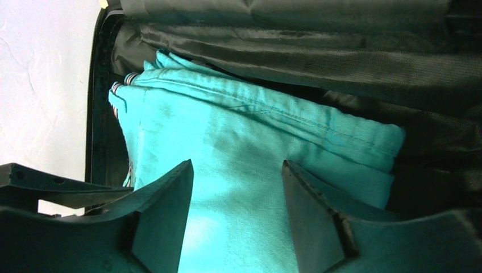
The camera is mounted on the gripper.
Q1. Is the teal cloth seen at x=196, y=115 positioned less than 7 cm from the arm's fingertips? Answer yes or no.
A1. Yes.

